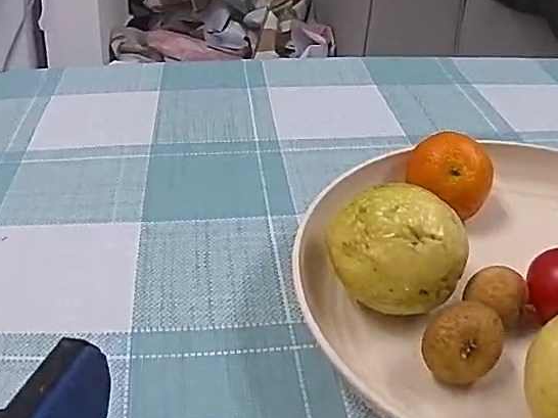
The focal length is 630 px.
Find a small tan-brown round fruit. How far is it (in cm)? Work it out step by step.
Pixel: (463, 344)
Edges: (429, 368), (499, 316)
Apparent span = √((499 - 429)² + (368 - 316)²) = 87 px
Real span ≈ 2.9 cm
Distance from the camera = focal length × real span / apparent span = 630 × 2.9 / 87 = 21.0 cm
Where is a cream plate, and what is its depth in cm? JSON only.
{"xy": [553, 197], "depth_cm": 31.2}
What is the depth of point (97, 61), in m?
1.256
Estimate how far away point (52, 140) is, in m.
0.339
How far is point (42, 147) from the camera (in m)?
0.331
